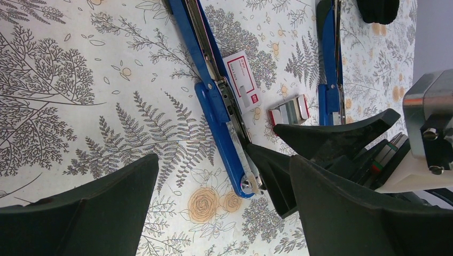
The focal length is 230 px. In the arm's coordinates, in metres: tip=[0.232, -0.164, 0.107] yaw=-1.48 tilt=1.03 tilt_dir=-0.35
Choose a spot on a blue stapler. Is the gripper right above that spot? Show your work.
Blue stapler: at (208, 86)
Going straight down, the gripper lands at: (167, 149)
Gap right in the image ≈ 0.034 m
Gap up in the image ≈ 0.065 m
Image right, in the arm's axes = (cos(yaw), sin(yaw)) = (cos(-1.48), sin(-1.48)) = (0.091, -0.996)
Image up, in the arm's axes = (-sin(yaw), cos(yaw)) = (0.996, 0.091)
Move = gap right × image right + gap up × image up = 0.034 × (0.091, -0.996) + 0.065 × (0.996, 0.091) = (0.068, -0.028) m
Target = tip + move = (0.232, -0.164) + (0.068, -0.028) = (0.300, -0.192) m
Length of the move = √(0.068² + (-0.028)²) = 0.074 m
Lined up (within 0.02 m)? 0.074 ≥ 0.02, so no
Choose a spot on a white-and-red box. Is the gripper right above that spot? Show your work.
White-and-red box: at (241, 80)
Going straight down, the gripper lands at: (167, 149)
Gap right in the image ≈ 0.085 m
Gap up in the image ≈ 0.080 m
Image right, in the arm's axes = (cos(yaw), sin(yaw)) = (cos(-1.48), sin(-1.48)) = (0.091, -0.996)
Image up, in the arm's axes = (-sin(yaw), cos(yaw)) = (0.996, 0.091)
Move = gap right × image right + gap up × image up = 0.085 × (0.091, -0.996) + 0.080 × (0.996, 0.091) = (0.087, -0.077) m
Target = tip + move = (0.232, -0.164) + (0.087, -0.077) = (0.319, -0.241) m
Length of the move = √(0.087² + (-0.077)²) = 0.116 m
Lined up (within 0.02 m)? 0.116 ≥ 0.02, so no
